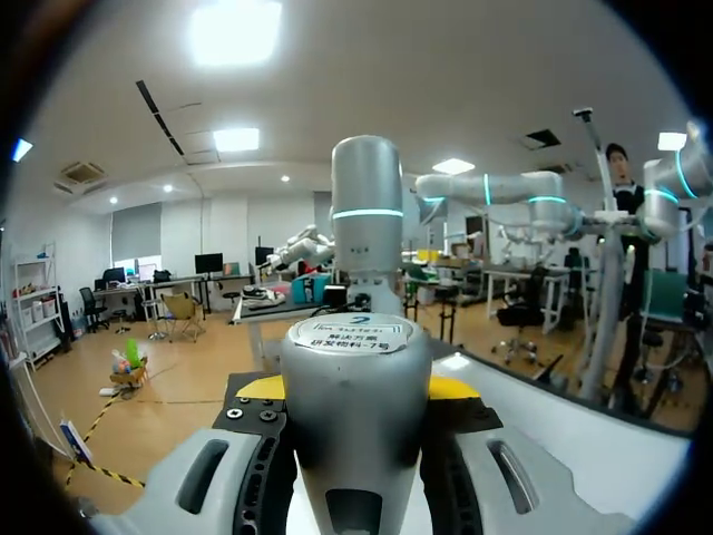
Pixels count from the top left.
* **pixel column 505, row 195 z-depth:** 59.5 cm
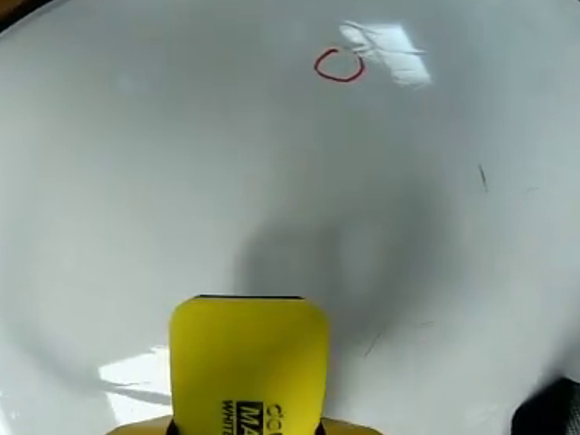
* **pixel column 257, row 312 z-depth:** 9.1 cm
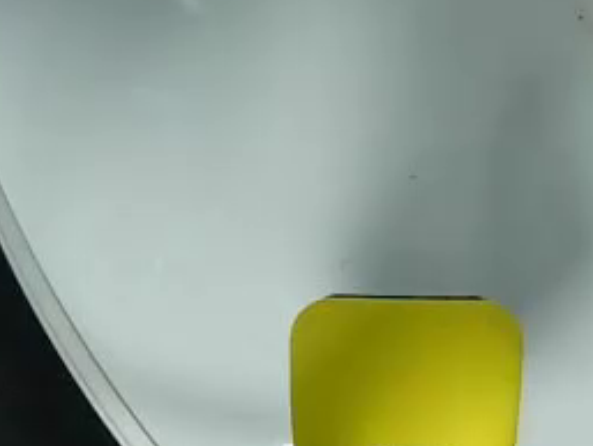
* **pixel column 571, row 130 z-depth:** 16.8 cm
